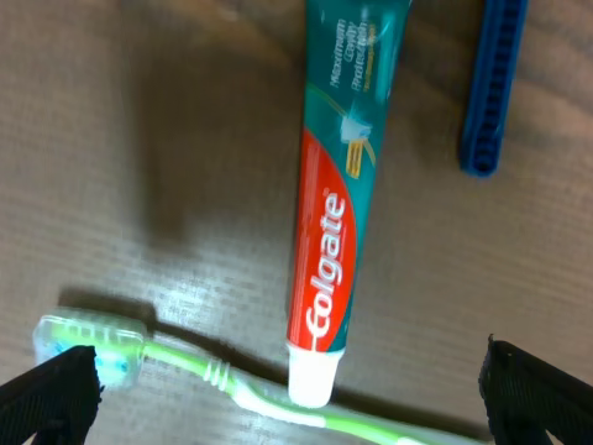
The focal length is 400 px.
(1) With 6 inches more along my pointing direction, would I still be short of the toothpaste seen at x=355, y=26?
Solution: No.
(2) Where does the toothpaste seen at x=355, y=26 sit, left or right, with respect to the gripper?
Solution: Right, no doubt.
